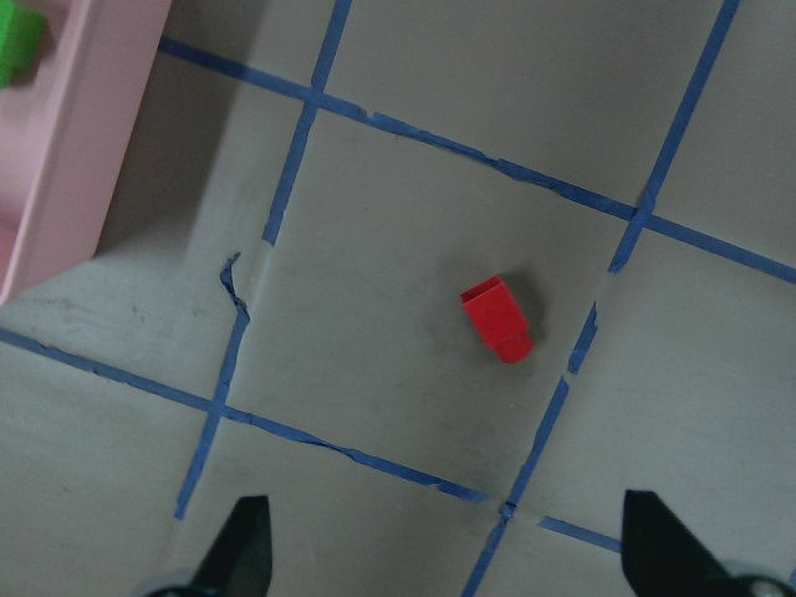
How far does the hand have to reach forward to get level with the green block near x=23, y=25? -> 0.219 m
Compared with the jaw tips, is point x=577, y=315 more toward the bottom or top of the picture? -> Top
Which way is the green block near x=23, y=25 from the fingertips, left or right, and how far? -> Left by 0.251 m
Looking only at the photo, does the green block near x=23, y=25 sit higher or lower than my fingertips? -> Higher
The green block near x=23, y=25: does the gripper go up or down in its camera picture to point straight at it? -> Up
